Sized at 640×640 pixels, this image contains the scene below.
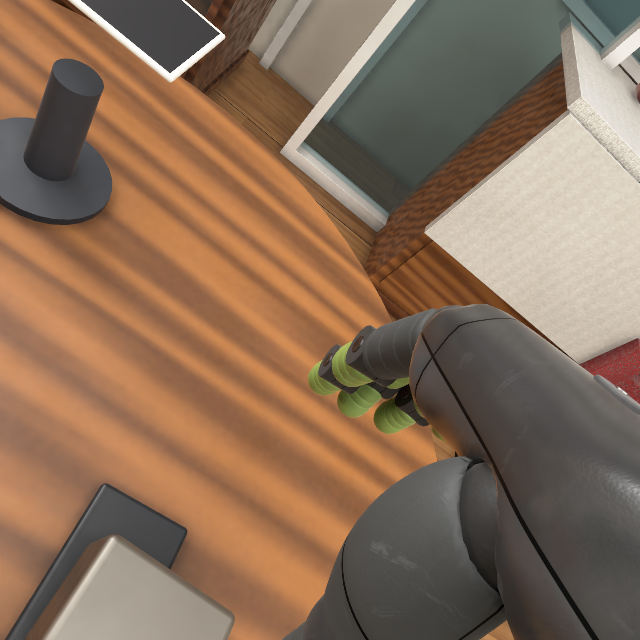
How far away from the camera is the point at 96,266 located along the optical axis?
1.518ft

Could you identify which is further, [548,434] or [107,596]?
[107,596]

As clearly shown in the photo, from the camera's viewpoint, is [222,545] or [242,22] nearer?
[222,545]

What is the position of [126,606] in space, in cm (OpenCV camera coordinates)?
(-11.0, 16.3, 30.8)

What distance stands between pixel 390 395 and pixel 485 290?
4.981 ft

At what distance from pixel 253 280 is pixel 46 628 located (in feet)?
1.150

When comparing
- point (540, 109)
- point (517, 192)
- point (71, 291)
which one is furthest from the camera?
point (540, 109)

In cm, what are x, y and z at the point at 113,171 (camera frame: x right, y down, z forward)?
(-19.9, -14.3, 52.2)

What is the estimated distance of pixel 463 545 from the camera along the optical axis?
90 millimetres

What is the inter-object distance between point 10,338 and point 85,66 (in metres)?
0.212

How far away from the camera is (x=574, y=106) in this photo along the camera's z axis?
113.7 centimetres

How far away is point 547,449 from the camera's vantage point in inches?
3.32

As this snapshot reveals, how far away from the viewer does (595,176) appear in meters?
1.214

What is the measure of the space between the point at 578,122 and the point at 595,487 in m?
1.267

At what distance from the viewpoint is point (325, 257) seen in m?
0.647

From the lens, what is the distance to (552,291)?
145.3cm

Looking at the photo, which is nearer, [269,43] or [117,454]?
[117,454]

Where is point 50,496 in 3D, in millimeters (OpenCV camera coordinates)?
(-180, 118, 361)

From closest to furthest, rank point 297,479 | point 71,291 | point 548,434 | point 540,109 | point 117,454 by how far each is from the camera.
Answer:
point 548,434 < point 117,454 < point 71,291 < point 297,479 < point 540,109

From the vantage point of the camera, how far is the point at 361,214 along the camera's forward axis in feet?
6.573

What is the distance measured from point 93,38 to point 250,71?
1598 millimetres

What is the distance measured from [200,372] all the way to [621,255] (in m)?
1.217

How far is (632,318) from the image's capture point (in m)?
1.441
